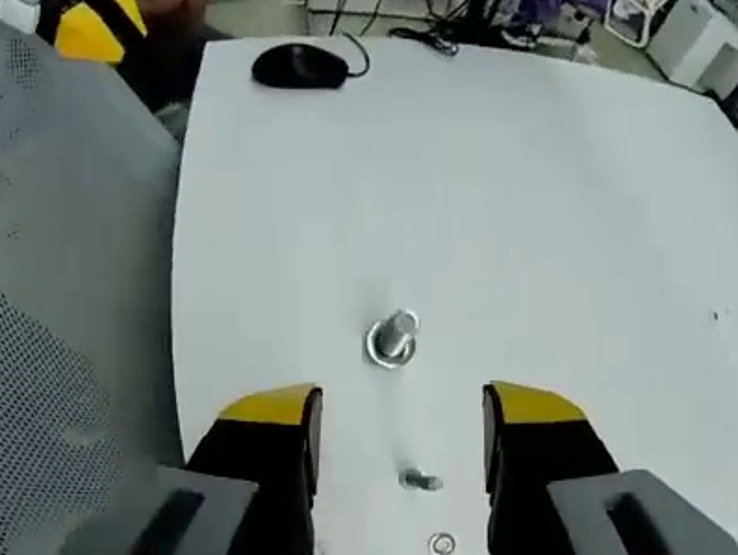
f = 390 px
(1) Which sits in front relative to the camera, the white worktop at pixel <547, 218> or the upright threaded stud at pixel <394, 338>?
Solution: The upright threaded stud is nearer.
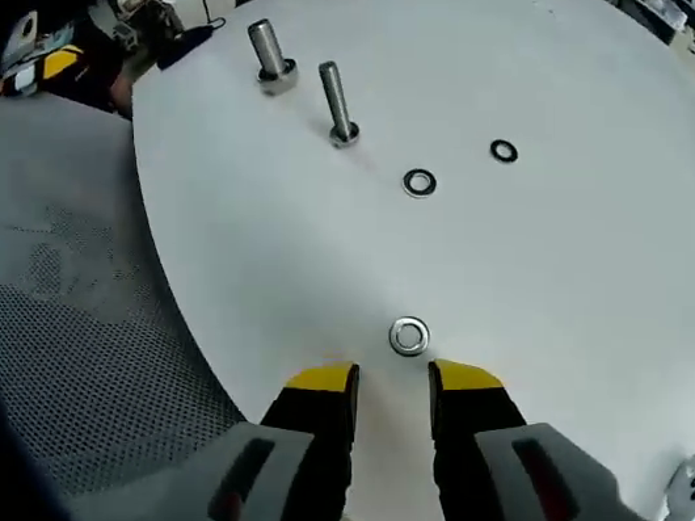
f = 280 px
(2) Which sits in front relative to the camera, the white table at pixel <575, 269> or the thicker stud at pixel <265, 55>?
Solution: The white table is nearer.
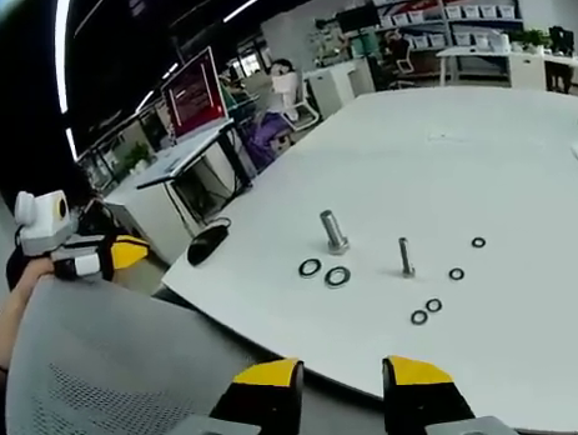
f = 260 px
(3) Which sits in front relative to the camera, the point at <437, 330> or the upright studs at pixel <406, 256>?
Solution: The point at <437, 330> is nearer.
